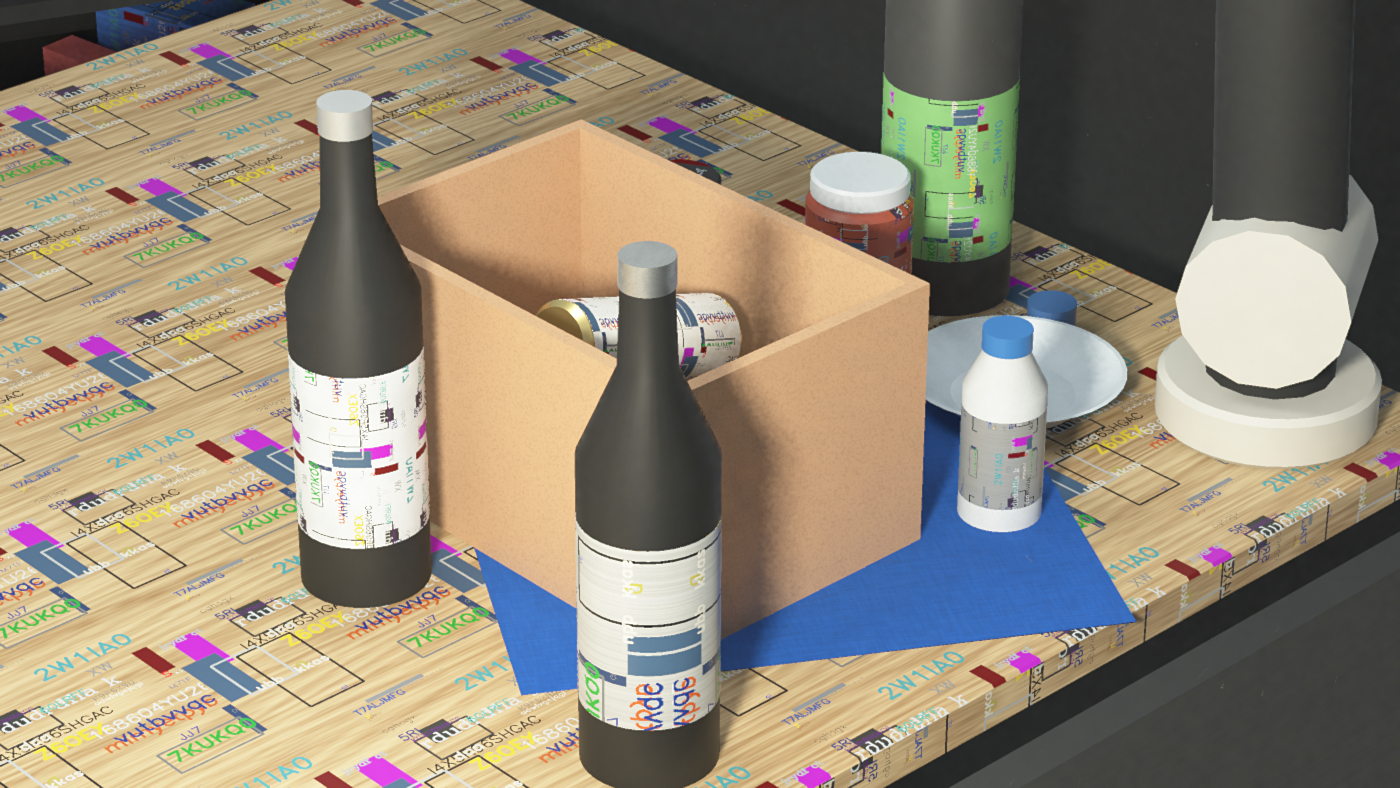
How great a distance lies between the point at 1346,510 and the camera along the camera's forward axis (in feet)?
7.44

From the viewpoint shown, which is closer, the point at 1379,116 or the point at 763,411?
the point at 763,411

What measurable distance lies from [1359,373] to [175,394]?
0.74m

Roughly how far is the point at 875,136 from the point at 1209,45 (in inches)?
14.23

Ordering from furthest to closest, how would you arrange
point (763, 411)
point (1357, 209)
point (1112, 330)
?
point (1112, 330), point (1357, 209), point (763, 411)

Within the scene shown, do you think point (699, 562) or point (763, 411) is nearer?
point (699, 562)

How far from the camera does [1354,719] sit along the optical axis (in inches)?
68.16

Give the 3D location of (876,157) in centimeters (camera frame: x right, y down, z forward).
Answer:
(11.2, -15.0, 237.9)

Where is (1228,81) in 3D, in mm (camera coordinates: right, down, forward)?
(313, -185, 2212)

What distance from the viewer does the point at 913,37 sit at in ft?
7.78

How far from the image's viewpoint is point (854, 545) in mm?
2168

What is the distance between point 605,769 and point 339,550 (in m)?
0.24

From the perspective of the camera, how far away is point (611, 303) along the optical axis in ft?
7.07

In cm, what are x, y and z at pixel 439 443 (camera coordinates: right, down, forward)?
(-15.3, 2.9, 219.1)

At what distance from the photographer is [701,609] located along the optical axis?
194.2cm

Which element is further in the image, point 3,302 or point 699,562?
point 3,302

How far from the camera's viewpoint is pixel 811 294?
2195mm

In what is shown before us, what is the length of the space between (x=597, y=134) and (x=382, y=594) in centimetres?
33.9

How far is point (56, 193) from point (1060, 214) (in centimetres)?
72.2

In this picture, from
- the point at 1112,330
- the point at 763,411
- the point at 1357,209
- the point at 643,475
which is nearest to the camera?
the point at 643,475

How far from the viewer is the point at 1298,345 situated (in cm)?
224.7

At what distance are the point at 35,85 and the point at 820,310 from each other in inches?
32.56

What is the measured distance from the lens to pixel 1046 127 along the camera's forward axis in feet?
8.89
